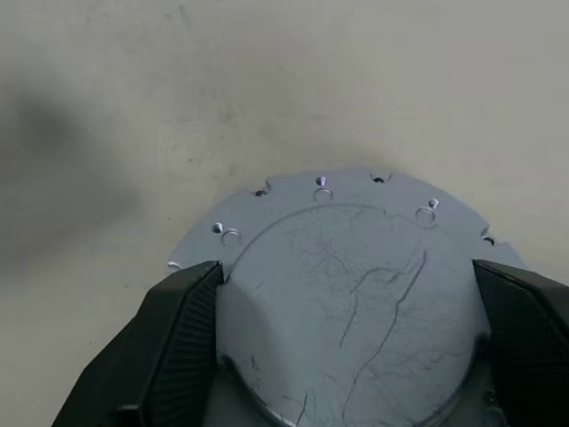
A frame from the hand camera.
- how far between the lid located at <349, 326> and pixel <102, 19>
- about 18.4 cm
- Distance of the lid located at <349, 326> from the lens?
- about 8.6 cm
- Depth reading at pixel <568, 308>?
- about 6.8 cm
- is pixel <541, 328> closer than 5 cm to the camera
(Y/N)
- N
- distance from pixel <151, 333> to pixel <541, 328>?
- about 6.1 cm
